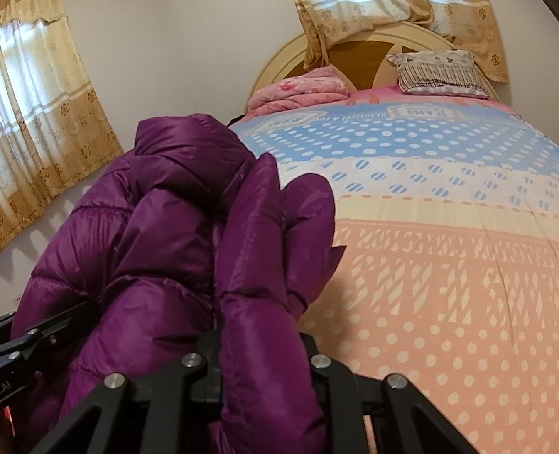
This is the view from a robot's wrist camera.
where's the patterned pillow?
It's at the head of the bed, in front of the headboard.
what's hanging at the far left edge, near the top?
It's a cream and gold patterned curtain.
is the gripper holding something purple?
Yes, it's holding a puffy purple item.
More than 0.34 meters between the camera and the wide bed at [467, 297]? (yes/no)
No.
